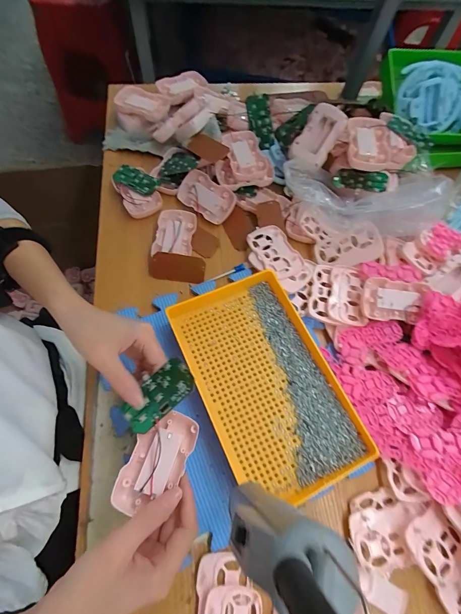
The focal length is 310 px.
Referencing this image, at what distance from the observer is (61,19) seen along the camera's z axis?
3.314ft

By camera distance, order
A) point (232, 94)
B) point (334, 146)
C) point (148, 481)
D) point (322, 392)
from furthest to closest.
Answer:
1. point (232, 94)
2. point (334, 146)
3. point (322, 392)
4. point (148, 481)

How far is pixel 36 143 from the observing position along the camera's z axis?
1427 millimetres

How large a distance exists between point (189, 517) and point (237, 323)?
0.21 meters

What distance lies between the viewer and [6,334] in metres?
0.29

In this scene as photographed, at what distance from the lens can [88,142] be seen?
145.7cm

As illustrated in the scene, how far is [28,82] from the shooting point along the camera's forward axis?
1.51m

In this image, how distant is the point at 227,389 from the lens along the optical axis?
359 mm

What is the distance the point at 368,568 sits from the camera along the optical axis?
1.014ft

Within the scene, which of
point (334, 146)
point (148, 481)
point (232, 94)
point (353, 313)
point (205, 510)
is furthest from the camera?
point (232, 94)

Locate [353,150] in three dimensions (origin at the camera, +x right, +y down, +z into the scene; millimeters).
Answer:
(169, -214, 419)

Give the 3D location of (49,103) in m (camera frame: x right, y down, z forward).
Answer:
(-0.906, -1.020, 1.533)

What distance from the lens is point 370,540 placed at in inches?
12.59

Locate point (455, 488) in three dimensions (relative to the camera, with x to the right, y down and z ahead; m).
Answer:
(0.230, 0.186, 0.313)

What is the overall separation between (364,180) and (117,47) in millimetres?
949

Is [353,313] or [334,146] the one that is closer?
[353,313]

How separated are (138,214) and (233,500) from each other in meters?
0.40

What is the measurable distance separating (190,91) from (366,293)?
46.4cm

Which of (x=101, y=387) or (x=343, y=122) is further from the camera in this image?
(x=343, y=122)

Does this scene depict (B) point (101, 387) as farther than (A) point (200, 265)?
No

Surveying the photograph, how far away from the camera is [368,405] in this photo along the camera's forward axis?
36.2cm

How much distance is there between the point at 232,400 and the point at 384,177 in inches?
14.94

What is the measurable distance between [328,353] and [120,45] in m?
1.09
